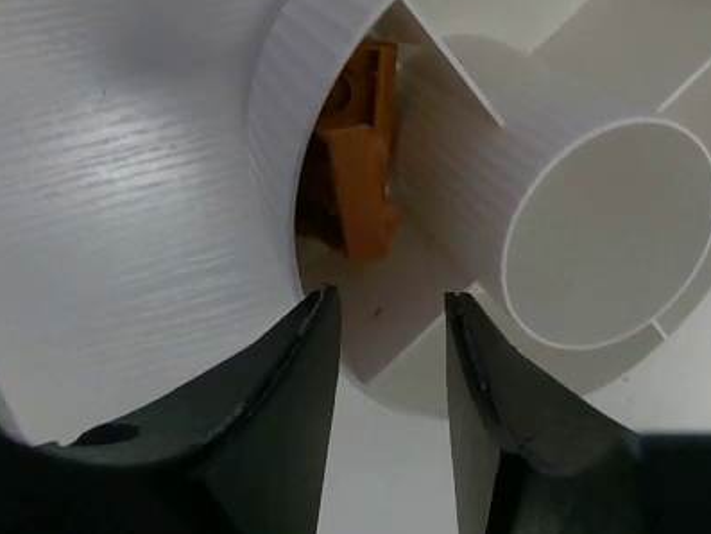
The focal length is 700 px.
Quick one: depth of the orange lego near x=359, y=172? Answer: about 19.3 cm
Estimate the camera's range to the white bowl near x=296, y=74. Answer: about 16.8 cm
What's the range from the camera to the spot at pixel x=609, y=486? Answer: about 3.4 cm
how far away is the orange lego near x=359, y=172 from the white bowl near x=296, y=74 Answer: about 3.6 cm
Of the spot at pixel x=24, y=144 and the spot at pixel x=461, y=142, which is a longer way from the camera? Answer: the spot at pixel x=24, y=144
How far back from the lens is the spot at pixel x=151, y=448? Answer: about 7.0 cm
